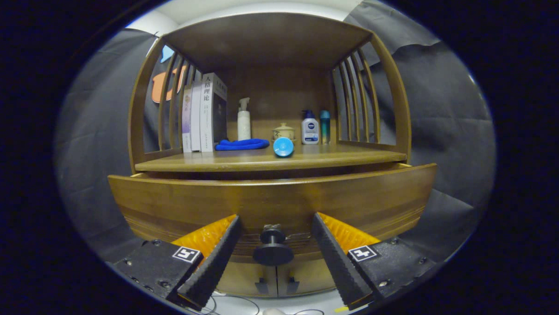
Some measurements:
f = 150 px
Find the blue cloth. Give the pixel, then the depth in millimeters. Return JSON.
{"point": [242, 144], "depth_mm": 441}
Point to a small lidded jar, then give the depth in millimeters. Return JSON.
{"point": [283, 131], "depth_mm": 519}
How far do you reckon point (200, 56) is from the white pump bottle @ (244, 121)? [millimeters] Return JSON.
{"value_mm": 340}
